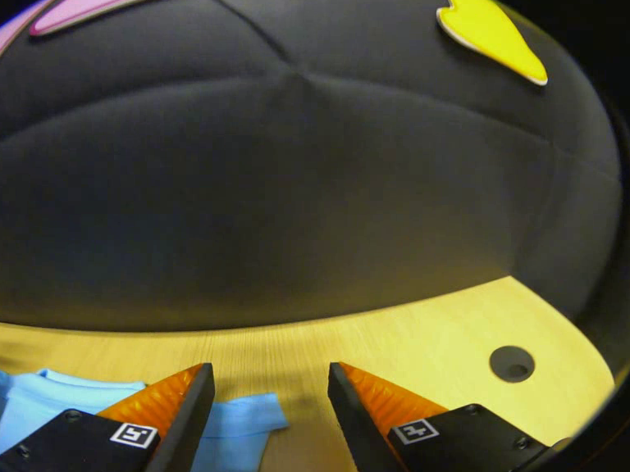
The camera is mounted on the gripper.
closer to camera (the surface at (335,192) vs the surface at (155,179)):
The surface at (155,179).
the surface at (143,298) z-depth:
17 cm.
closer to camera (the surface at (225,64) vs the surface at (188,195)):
The surface at (225,64).
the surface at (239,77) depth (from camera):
11 cm.
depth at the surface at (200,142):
12 cm.
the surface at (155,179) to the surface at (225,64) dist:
8 cm.
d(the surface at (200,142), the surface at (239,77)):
5 cm.
